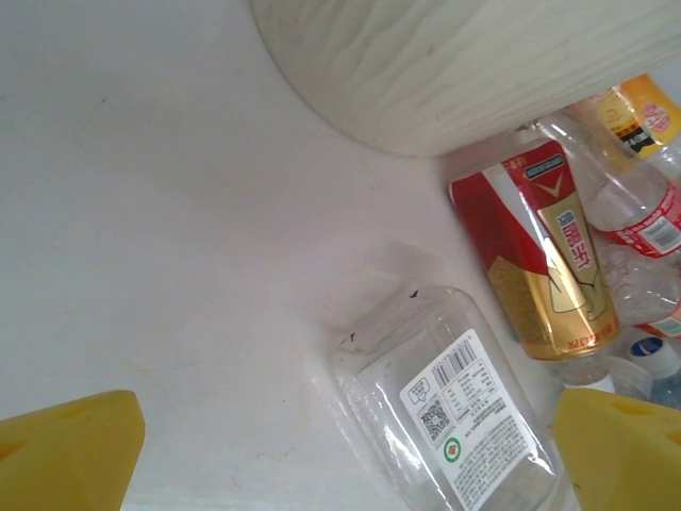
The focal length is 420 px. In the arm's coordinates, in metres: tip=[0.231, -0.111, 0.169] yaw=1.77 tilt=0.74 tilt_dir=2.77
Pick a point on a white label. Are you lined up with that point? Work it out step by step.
White label: at (460, 405)
Going straight down, the gripper lands at: (226, 359)
Gap right in the image ≈ 0.117 m
Gap up in the image ≈ -0.026 m
Image right, in the arm's axes = (cos(yaw), sin(yaw)) = (cos(1.77), sin(1.77)) = (-0.198, 0.980)
Image up, in the arm's axes = (-sin(yaw), cos(yaw)) = (-0.980, -0.198)
Move = gap right × image right + gap up × image up = 0.117 × (-0.198, 0.980) + (-0.026) × (-0.980, -0.198) = (0.002, 0.120) m
Target = tip + move = (0.231, -0.111) + (0.002, 0.120) = (0.233, 0.009) m
Distance to move = √(0.002² + 0.120²) = 0.120 m
Lined up (within 0.02 m)? 0.120 ≥ 0.02, so no
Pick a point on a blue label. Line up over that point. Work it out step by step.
Blue label: at (646, 346)
Going straight down, the gripper lands at: (226, 359)
Gap right in the image ≈ 0.333 m
Gap up in the image ≈ -0.004 m
Image right, in the arm's axes = (cos(yaw), sin(yaw)) = (cos(1.77), sin(1.77)) = (-0.198, 0.980)
Image up, in the arm's axes = (-sin(yaw), cos(yaw)) = (-0.980, -0.198)
Move = gap right × image right + gap up × image up = 0.333 × (-0.198, 0.980) + (-0.004) × (-0.980, -0.198) = (-0.062, 0.327) m
Target = tip + move = (0.231, -0.111) + (-0.062, 0.327) = (0.169, 0.216) m
Distance to move = √((-0.062)² + 0.327²) = 0.333 m
Lined up already (within 0.02 m)? 0.333 ≥ 0.02, so no
